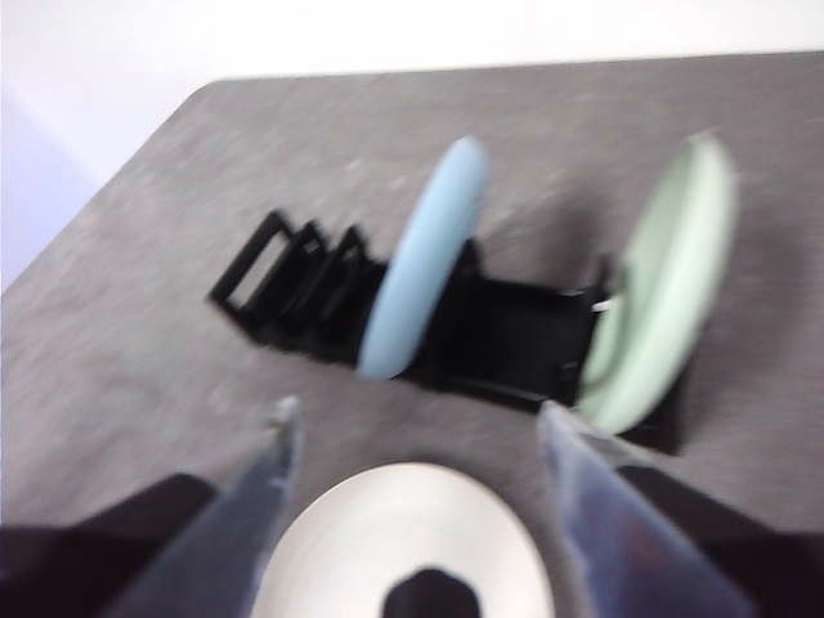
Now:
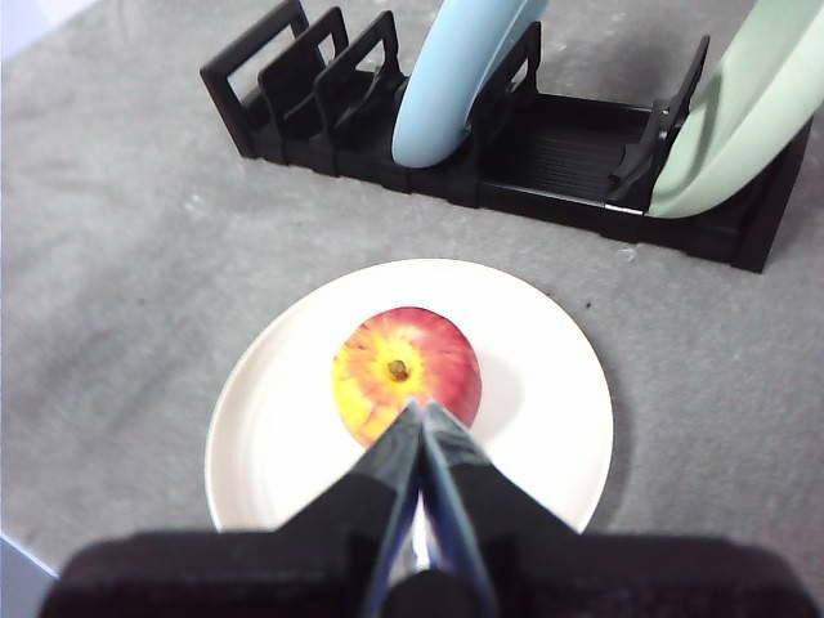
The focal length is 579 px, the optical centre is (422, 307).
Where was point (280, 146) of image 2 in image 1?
[279, 340]
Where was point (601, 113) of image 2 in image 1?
[540, 295]
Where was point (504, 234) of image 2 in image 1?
[467, 419]
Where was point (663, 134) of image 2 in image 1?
[571, 361]
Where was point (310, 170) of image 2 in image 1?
[308, 356]
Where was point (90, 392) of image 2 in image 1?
hidden
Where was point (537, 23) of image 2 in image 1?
[471, 241]
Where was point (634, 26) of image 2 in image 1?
[570, 186]
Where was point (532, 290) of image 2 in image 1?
[485, 492]
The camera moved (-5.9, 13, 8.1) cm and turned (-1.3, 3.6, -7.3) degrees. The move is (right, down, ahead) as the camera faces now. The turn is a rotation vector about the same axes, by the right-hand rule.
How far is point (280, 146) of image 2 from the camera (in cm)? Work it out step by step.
In image 1: (279, 340)
Lens distortion: small
With the camera's turn undone = (279, 340) rotated by (1.3, -3.6, 7.3) degrees = (238, 306)
Parallax in y = 306 - 146 = 160 px
Pixels from centre = 306 - 307 = -1 px
Depth = (focal length × move down - pixels from centre × move ahead) / parallax = (579 × 13 - (-1) × 8.1) / 160 = (7527 - (-8.1)) / 160 = 7535.1 / 160 = 47.1 cm
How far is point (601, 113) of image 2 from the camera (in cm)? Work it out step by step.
In image 1: (540, 295)
Lens distortion: small
With the camera's turn undone = (540, 295) rotated by (1.3, -3.6, 7.3) degrees = (504, 295)
Parallax in y = 295 - 113 = 182 px
Pixels from centre = 295 - 307 = -12 px
Depth = (focal length × move down - pixels from centre × move ahead) / parallax = (579 × 13 - (-12) × 8.1) / 182 = (7527 - (-97.2)) / 182 = 7624.2 / 182 = 41.9 cm
